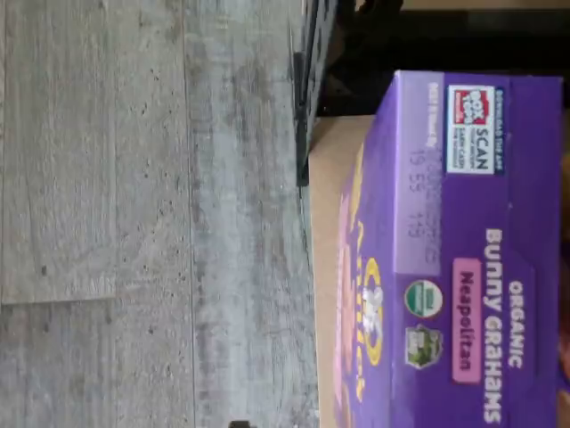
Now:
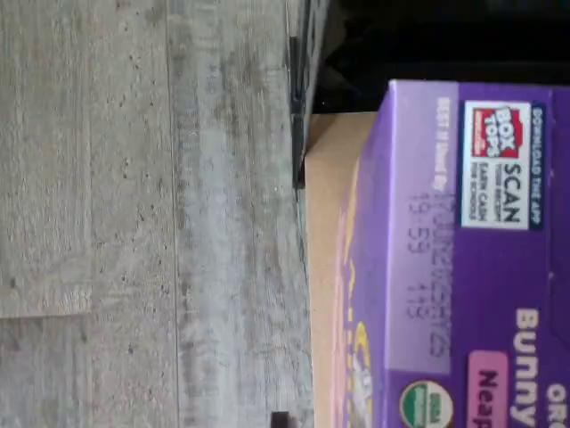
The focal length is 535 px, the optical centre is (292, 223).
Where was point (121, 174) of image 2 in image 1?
[143, 173]
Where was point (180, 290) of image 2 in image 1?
[195, 277]
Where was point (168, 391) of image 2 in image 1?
[185, 368]
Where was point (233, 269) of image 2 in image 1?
[243, 258]
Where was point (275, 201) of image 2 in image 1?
[281, 198]
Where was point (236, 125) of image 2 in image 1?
[246, 130]
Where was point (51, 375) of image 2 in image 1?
[78, 354]
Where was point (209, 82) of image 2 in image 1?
[222, 92]
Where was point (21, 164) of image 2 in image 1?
[53, 164]
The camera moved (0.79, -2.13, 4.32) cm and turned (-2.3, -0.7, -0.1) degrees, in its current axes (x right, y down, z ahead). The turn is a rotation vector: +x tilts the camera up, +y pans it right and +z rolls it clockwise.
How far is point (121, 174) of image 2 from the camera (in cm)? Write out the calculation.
Same point in image 1: (143, 173)
Lens distortion: small
With the camera's turn undone = (143, 173) rotated by (2.3, 0.7, 0.1) degrees = (149, 151)
Disparity in x = 149 - 121 = 28 px
Pixels from centre = 149 - 292 = -143 px
Depth = (focal length · move right - pixels from centre · move ahead) / disparity = (535 · 0.79 - (-143) · 4.32) / 28 = (422.65 - (-617.76)) / 28 = 1040.41 / 28 = 37.2 cm
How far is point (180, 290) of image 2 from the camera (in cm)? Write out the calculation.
Same point in image 1: (195, 277)
Lens distortion: small
With the camera's turn undone = (195, 277) rotated by (2.3, 0.7, 0.1) degrees = (202, 255)
Disparity in y = 255 - 290 = -35 px
Pixels from centre = 255 - 223 = 32 px
Depth = (focal length · move down - pixels from centre · move ahead) / disparity = (535 · (-2.13) - 32 · 4.32) / (-35) = (-1139.55 - 138.24) / (-35) = -1277.79 / (-35) = 36.5 cm
